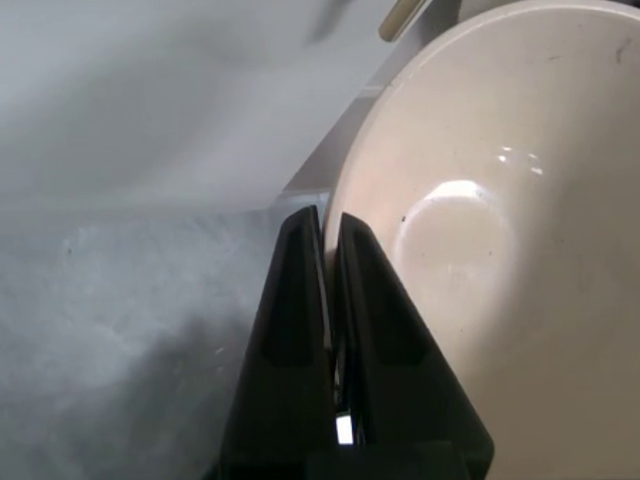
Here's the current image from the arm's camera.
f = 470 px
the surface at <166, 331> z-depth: 27 in
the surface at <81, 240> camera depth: 26 in
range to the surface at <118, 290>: 26 in
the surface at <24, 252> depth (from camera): 24 in
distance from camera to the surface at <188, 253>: 28 in
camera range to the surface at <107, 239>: 26 in
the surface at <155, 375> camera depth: 26 in
